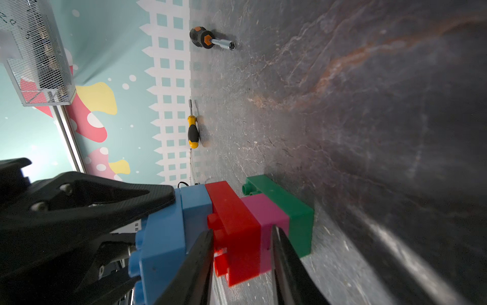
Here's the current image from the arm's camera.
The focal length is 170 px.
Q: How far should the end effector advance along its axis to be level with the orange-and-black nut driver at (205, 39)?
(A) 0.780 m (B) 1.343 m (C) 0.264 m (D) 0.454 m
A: (C)
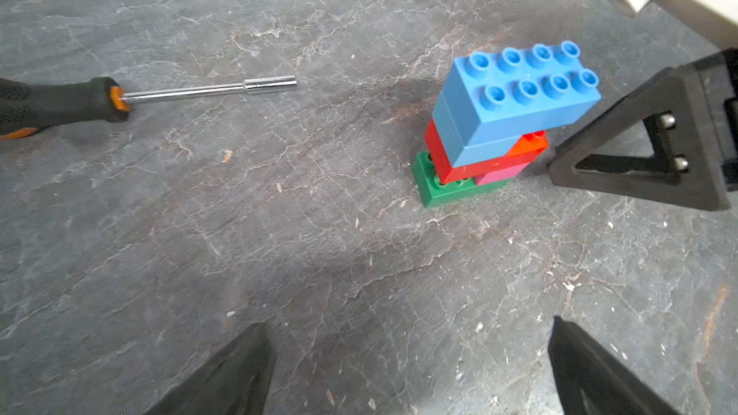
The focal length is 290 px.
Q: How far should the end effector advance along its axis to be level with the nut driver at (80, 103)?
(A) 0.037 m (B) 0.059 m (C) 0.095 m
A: (C)
